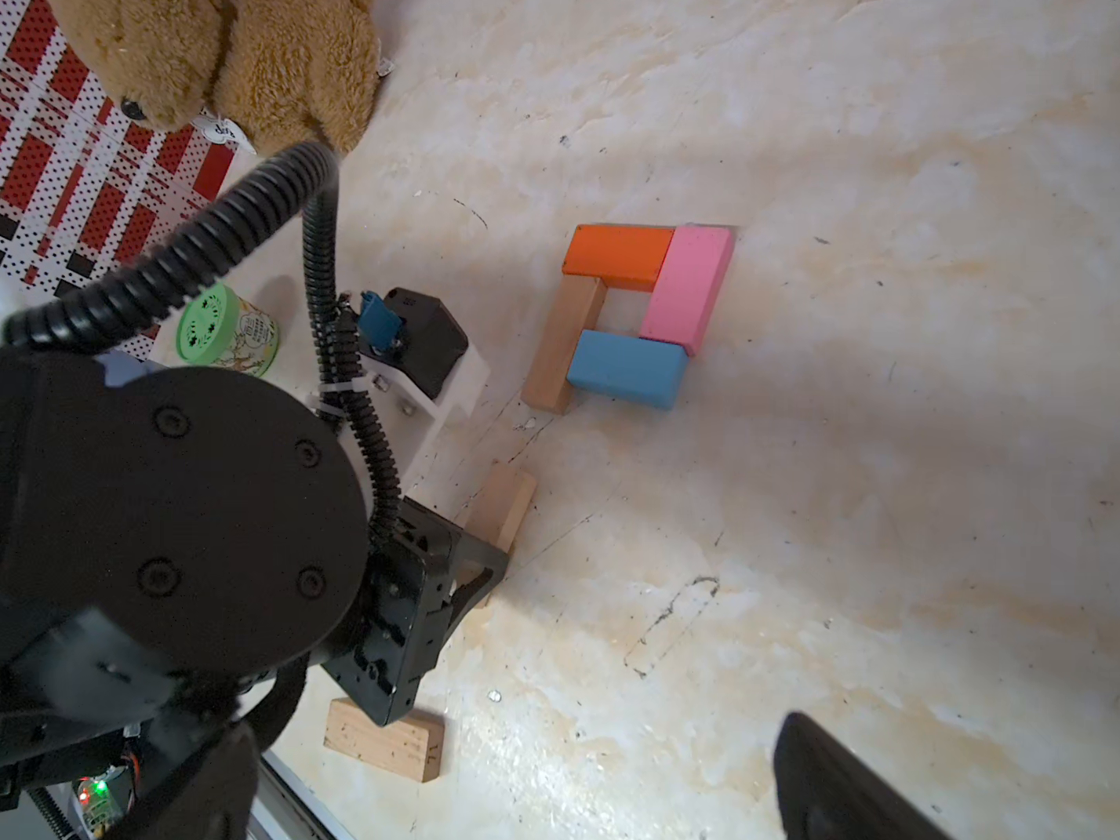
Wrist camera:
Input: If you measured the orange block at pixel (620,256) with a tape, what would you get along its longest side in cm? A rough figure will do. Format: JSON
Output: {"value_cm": 6}
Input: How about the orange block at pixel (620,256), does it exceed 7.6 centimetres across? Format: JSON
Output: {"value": false}
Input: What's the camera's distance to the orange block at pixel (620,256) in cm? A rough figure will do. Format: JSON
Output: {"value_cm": 29}
